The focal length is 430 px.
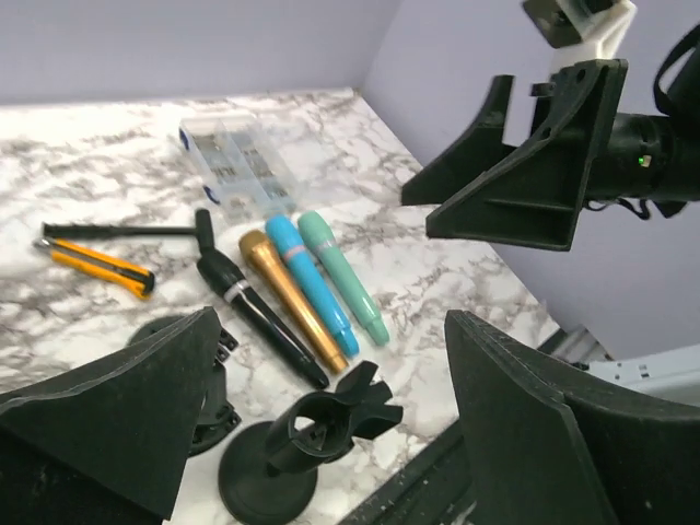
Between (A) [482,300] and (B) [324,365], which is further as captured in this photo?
(A) [482,300]

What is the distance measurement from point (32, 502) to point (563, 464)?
0.273 feet

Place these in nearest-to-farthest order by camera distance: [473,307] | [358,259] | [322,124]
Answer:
[358,259]
[473,307]
[322,124]

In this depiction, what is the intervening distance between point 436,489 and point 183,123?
654mm

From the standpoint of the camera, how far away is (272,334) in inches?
21.38

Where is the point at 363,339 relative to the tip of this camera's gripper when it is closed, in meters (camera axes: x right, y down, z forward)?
(0.022, 0.087, 0.481)

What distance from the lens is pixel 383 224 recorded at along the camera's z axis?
2.600 feet

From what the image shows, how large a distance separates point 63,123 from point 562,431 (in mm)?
775

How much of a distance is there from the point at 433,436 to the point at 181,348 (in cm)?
53.6

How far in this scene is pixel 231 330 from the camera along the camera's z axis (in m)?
0.56

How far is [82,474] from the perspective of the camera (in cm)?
7.4

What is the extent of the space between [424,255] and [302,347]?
0.34m

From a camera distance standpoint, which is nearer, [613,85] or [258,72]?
[613,85]

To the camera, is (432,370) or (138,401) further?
(432,370)

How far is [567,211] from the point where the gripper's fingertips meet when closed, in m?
0.17

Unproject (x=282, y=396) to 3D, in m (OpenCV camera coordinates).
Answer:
(-0.087, 0.160, 0.532)

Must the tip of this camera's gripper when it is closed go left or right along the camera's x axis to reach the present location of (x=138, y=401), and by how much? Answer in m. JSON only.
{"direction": "left", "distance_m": 0.041}

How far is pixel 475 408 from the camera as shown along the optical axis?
4.57 inches

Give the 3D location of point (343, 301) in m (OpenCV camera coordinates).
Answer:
(-0.014, 0.051, 0.654)

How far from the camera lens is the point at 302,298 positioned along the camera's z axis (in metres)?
0.59

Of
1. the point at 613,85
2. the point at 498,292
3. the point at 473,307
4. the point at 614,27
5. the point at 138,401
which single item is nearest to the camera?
the point at 138,401

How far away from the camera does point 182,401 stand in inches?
4.62

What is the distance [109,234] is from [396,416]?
17.62 inches

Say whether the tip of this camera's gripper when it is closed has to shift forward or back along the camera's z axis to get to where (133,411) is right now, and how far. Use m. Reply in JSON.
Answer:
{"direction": "back", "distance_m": 0.058}

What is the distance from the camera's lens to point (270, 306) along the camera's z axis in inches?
23.47

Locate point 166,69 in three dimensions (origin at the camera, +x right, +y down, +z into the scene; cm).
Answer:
(-31.5, -33.5, 71.8)

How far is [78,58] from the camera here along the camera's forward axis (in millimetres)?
622
